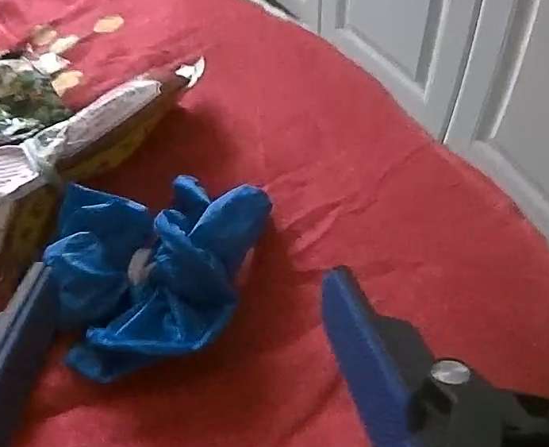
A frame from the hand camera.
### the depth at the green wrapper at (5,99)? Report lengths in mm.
Depth: 203 millimeters.

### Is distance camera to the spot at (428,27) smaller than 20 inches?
No

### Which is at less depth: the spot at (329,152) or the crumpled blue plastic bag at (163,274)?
The crumpled blue plastic bag at (163,274) is closer.

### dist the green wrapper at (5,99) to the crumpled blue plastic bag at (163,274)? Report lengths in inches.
roughly 5.2 inches

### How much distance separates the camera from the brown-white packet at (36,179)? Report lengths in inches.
Roughly 6.4 inches from the viewpoint.

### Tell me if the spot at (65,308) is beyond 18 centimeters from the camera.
No

